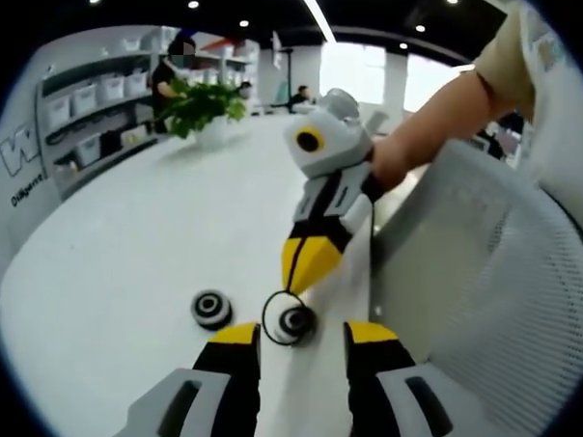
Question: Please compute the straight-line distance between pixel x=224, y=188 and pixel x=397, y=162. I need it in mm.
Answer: ~354 mm.

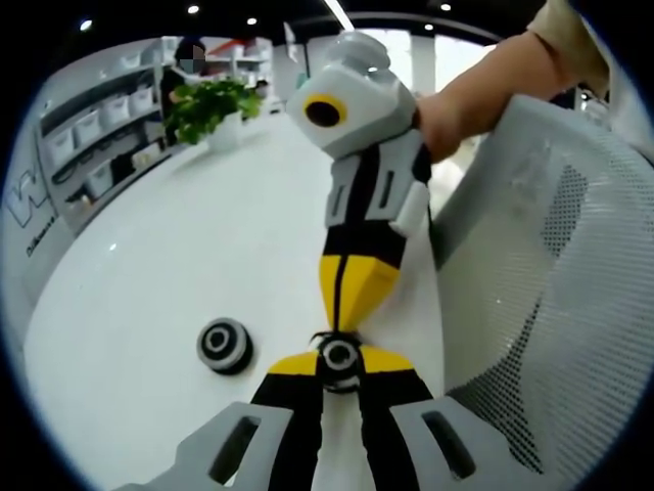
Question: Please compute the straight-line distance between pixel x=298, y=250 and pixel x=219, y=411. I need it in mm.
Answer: ~170 mm.

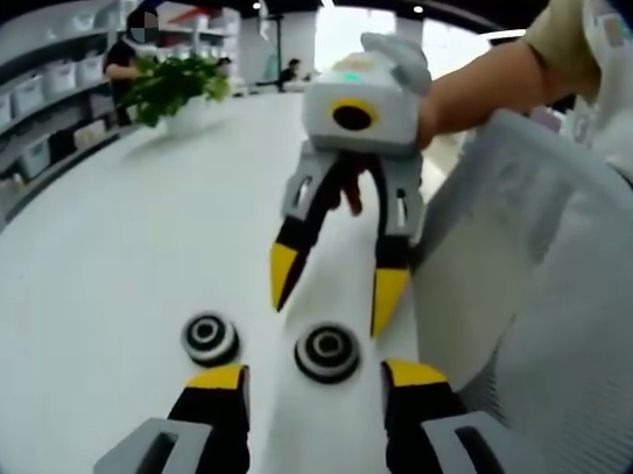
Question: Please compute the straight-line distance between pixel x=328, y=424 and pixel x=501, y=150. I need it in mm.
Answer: ~276 mm.

